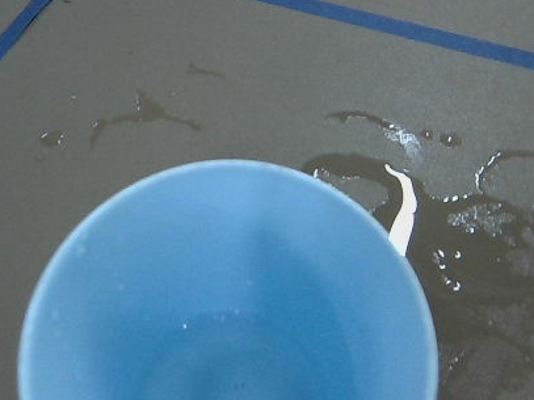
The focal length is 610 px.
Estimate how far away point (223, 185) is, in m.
0.154
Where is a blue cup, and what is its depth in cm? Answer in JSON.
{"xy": [228, 331], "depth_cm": 18.6}
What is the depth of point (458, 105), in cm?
24.8
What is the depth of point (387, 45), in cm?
27.0
